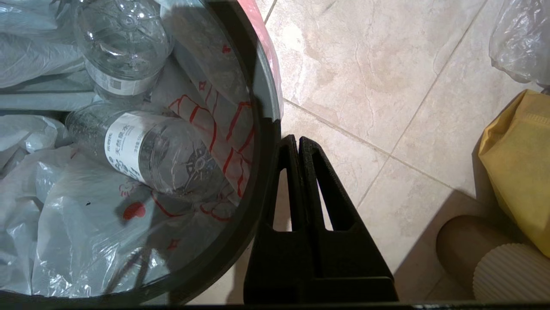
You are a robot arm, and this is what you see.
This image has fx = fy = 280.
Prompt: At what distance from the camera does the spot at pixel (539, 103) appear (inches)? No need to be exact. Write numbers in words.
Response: Eighteen inches.

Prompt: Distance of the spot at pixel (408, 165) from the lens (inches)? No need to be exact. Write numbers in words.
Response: Twenty inches.

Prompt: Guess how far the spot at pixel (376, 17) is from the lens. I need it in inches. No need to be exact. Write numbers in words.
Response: Sixteen inches.

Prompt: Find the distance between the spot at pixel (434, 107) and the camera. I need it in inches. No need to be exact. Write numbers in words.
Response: Nineteen inches.

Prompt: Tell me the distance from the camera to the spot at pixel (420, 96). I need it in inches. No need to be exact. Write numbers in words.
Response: Nineteen inches.

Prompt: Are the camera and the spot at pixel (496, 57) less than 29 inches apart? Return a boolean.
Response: True

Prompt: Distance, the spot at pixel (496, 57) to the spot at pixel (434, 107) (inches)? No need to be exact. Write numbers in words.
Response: Five inches.

